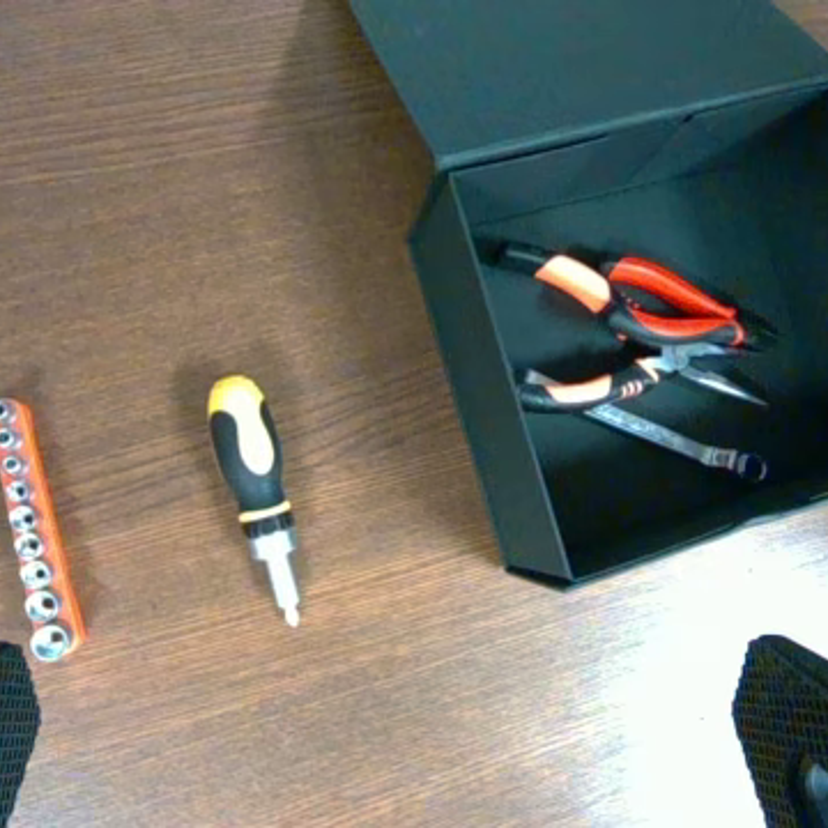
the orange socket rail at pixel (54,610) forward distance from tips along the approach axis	7.3 in
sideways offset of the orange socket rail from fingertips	Left: 5.9 in
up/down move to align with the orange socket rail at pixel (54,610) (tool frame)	Down: 5.9 in
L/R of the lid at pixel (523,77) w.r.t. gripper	Right
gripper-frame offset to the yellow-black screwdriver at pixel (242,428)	Left: 2.6 in, down: 3.2 in, forward: 9.1 in
